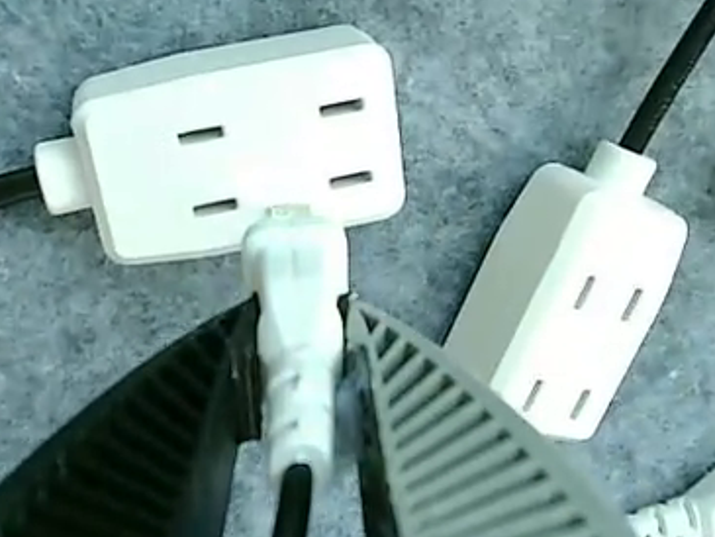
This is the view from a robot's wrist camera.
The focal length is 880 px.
- point-to-point distance point (x=46, y=496)–the white plug @ (x=290, y=271): 52 mm
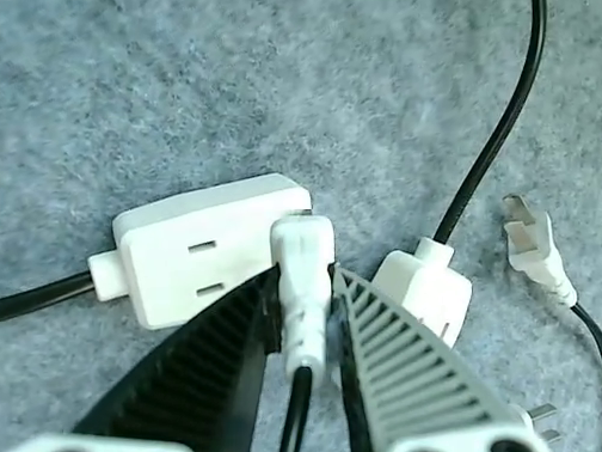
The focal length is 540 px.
- point-to-point distance point (x=299, y=8)–the white plug @ (x=301, y=246): 77 mm
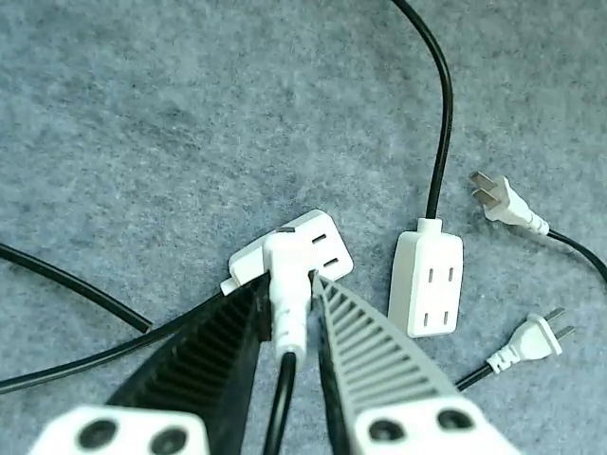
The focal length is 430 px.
- point-to-point distance the white two-prong plug @ (x=286, y=301)–point (x=466, y=279): 150 mm
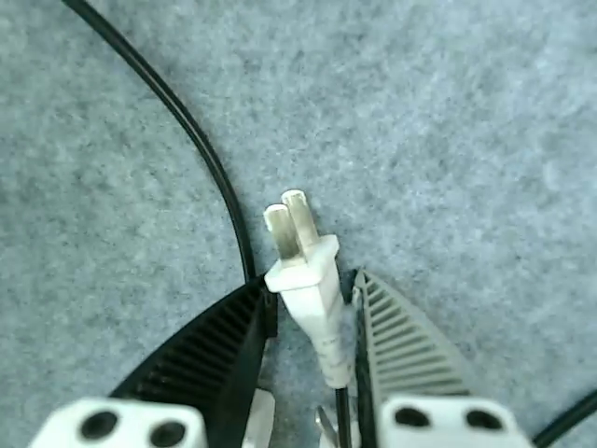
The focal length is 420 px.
- point-to-point distance point (x=520, y=142)–the white plug @ (x=306, y=275): 63 mm
